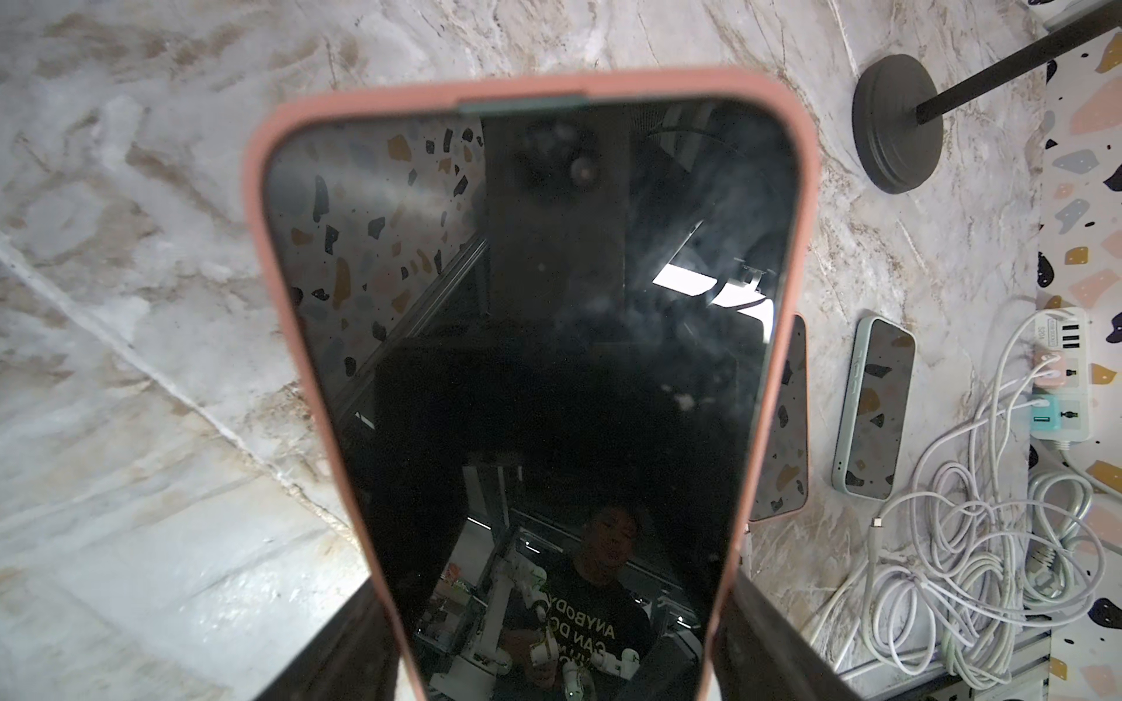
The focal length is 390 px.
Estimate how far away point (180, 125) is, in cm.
17.4
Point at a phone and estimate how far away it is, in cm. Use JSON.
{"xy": [871, 434], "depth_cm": 34.5}
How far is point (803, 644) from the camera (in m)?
0.064
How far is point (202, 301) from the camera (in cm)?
17.7
